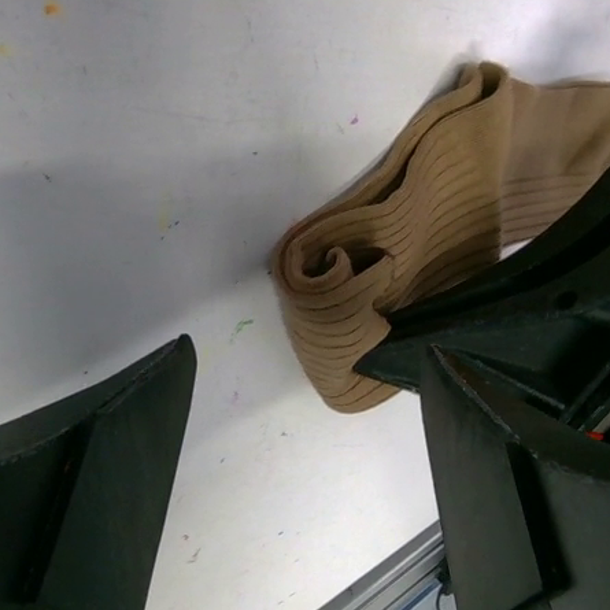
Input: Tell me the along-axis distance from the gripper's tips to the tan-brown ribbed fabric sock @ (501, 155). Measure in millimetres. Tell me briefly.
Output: Approx. 108 mm.
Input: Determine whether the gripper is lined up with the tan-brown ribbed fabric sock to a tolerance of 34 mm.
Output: no
